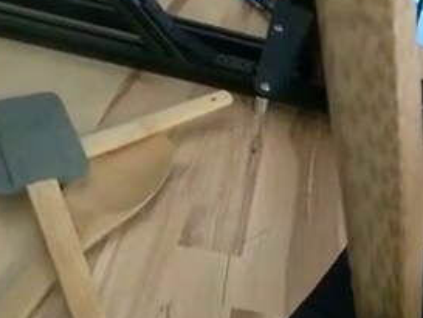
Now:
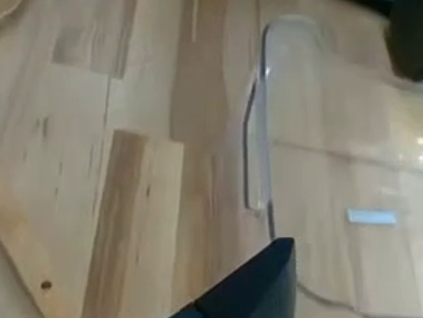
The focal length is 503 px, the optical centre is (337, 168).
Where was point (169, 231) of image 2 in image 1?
out of view
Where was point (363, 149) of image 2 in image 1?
out of view
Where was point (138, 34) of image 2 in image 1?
[257, 209]
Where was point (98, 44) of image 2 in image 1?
[220, 223]
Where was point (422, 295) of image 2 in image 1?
out of view
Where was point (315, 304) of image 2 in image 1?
out of view
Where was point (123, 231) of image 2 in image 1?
out of view
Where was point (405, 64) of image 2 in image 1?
out of view
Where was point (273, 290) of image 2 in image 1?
on the gripper
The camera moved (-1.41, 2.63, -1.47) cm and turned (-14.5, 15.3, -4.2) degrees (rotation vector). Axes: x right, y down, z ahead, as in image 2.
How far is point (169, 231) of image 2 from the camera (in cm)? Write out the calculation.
Match in image 1: out of view, so can't triangulate
Depth by eye ~ 29.9 cm
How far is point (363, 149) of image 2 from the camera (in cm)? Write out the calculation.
Match in image 1: out of view, so can't triangulate
Depth by eye ~ 42.0 cm
